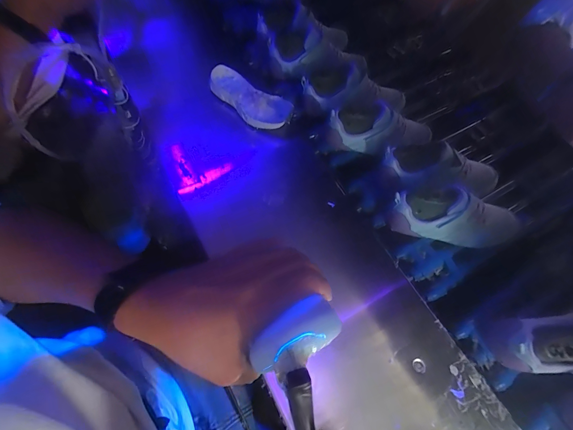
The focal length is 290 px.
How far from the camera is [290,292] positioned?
0.764 ft

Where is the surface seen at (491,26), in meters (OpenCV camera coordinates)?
(0.463, -0.425, 0.665)

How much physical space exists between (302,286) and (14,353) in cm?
25.5

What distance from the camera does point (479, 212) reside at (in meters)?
0.456

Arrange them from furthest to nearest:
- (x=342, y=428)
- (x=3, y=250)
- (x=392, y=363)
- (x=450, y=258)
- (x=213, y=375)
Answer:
(x=450, y=258) → (x=392, y=363) → (x=342, y=428) → (x=3, y=250) → (x=213, y=375)

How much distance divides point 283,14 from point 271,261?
1.872ft

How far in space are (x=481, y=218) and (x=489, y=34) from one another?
491 mm

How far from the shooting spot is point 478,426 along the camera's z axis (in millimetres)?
356

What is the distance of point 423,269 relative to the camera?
18.89 inches

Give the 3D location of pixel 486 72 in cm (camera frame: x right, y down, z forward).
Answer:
(47.1, -33.7, 69.6)

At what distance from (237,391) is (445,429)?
0.945 ft

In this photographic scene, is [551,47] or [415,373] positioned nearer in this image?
[415,373]

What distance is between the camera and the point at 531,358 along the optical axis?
1.197 feet

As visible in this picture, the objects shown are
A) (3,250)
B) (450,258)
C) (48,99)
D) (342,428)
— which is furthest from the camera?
(48,99)

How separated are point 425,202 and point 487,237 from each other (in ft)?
0.452

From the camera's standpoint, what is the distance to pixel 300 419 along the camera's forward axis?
0.574 ft

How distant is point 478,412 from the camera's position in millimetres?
361

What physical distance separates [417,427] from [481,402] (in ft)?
0.300

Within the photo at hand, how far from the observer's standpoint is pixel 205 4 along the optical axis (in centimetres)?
79.0

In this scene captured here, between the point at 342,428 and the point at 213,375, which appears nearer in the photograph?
the point at 213,375

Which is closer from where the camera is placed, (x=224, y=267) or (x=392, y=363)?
(x=224, y=267)

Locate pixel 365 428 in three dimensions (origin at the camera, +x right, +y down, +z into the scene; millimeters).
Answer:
(93, 252, 347)

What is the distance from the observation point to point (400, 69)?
28.41 inches
